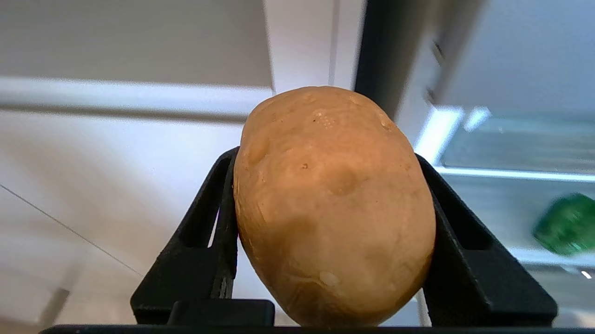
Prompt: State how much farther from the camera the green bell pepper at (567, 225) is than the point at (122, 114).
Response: approximately 0.085 m

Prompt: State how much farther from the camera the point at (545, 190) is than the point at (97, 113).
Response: approximately 0.103 m

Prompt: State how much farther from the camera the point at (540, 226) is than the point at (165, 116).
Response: approximately 0.125 m

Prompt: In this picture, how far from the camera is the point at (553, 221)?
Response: approximately 0.417 m

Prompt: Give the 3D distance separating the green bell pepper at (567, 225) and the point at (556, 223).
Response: approximately 0.013 m

